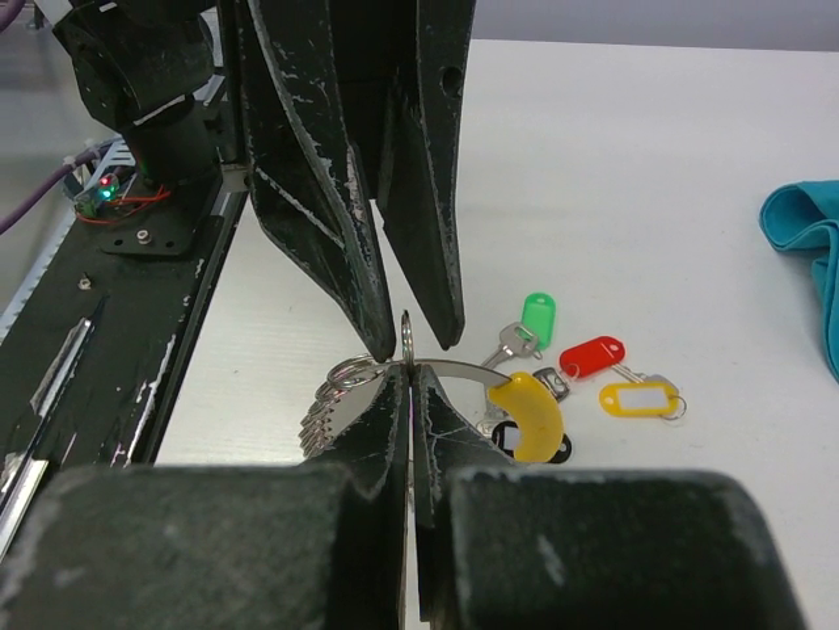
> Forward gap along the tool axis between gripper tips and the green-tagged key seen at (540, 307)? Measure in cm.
~15.1 cm
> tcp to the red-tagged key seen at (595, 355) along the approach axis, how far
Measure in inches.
~4.4 in
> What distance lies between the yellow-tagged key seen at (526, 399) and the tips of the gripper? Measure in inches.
~2.0 in
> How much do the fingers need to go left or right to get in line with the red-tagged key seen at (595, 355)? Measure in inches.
4.7 in to the right
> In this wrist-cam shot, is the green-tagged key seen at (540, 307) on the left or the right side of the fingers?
right
